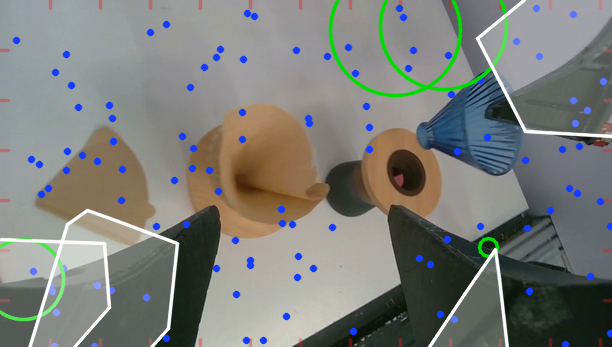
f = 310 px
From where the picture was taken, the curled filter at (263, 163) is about 11.9 in away.
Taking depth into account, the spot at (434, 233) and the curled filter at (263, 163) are 8.6 in apart.
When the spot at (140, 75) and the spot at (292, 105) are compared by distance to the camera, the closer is the spot at (140, 75).
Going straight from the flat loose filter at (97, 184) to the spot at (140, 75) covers 6.3 in.
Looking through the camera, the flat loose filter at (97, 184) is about 14.7 in away.
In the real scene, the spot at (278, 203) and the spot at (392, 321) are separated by 13.8 in, point to point.
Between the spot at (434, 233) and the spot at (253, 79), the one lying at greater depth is the spot at (253, 79).
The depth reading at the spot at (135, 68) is 16.7 in.
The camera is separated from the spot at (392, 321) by 19.5 in.
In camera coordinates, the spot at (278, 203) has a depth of 10.6 in.
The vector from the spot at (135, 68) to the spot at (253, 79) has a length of 6.6 in.
